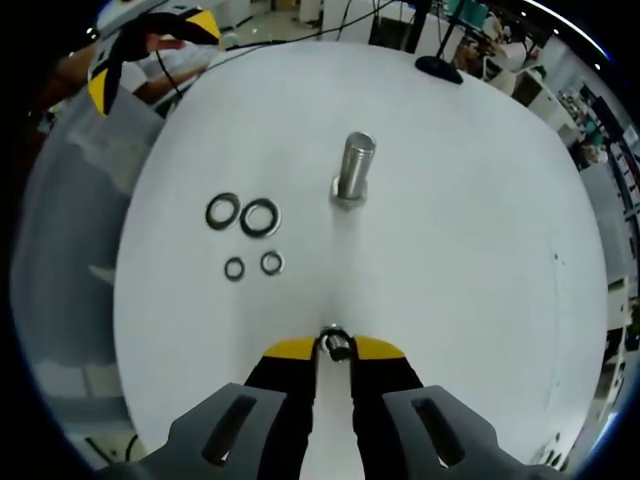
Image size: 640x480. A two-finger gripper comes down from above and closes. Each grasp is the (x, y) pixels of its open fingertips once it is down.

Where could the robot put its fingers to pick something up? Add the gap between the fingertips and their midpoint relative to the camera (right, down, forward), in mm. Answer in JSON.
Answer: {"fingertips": [[328, 191], [377, 153]], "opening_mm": 53, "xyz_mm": [19, -52, 143]}

